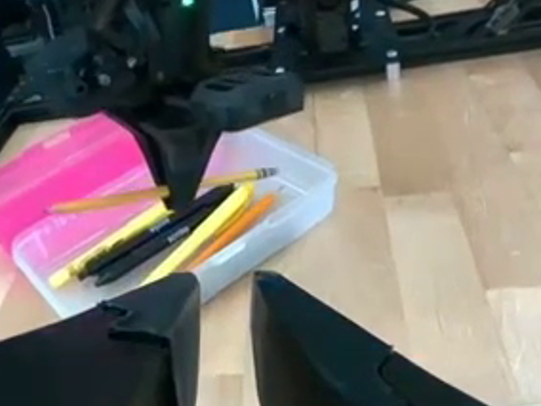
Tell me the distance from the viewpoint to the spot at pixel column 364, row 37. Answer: 64.6 centimeters.
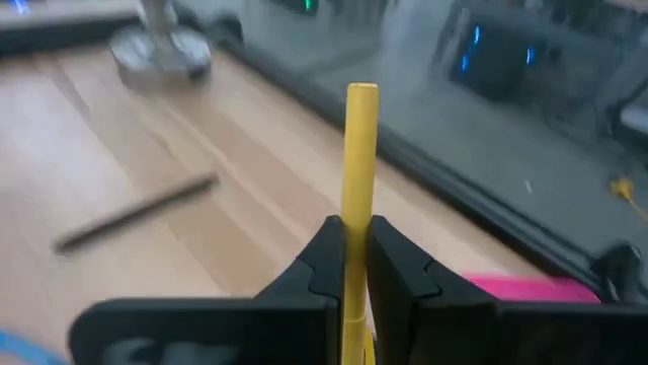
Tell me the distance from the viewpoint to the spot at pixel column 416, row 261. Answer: 7.2 centimeters.
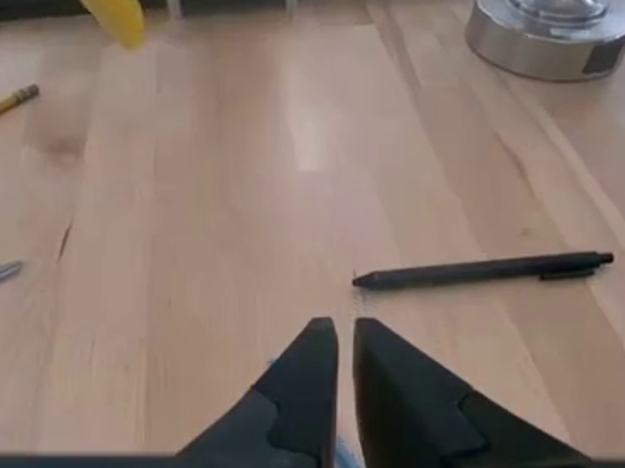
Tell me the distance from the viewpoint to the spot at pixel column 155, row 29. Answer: 48.1 centimeters.
